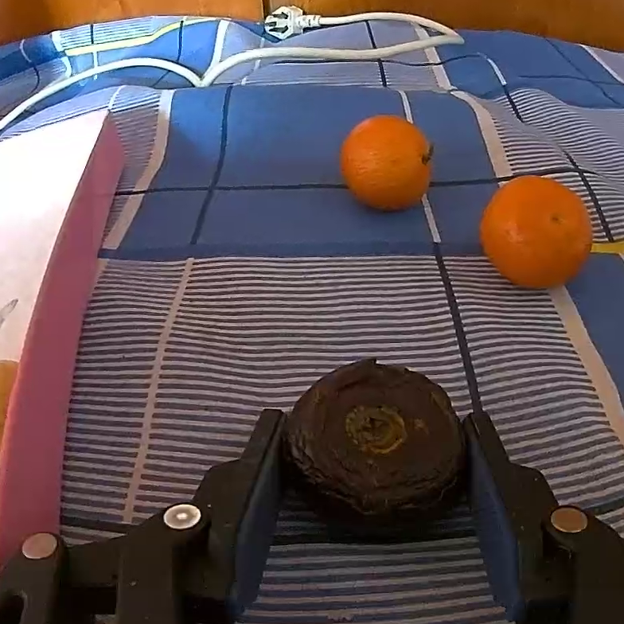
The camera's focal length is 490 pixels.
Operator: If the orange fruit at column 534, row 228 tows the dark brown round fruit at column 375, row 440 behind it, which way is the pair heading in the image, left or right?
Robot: right
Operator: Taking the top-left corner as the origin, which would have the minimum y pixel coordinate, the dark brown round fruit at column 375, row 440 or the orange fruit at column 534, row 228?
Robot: the orange fruit
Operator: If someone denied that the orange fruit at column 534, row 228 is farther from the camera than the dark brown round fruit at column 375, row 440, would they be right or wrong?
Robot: wrong
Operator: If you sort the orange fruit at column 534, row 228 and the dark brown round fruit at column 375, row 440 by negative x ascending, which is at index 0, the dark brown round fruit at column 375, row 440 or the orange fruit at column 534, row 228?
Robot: the orange fruit
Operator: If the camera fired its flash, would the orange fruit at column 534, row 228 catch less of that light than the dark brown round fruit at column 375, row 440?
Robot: yes
